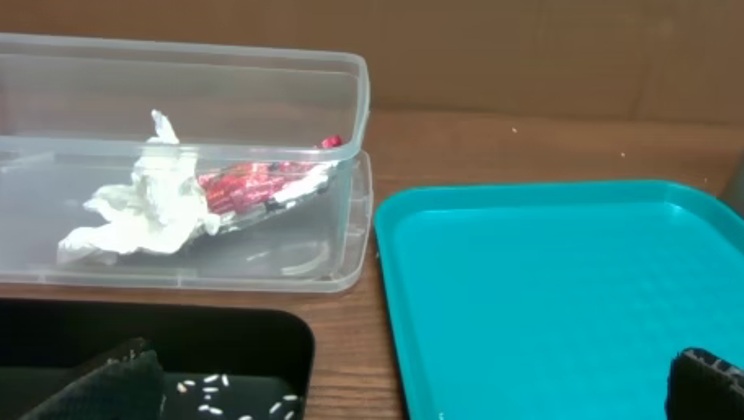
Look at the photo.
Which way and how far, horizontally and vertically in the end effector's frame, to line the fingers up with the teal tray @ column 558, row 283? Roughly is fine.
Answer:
Right by 10 centimeters / down by 16 centimeters
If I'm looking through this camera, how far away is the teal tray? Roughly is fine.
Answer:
Approx. 37 centimeters
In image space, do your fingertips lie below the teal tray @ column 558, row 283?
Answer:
Yes
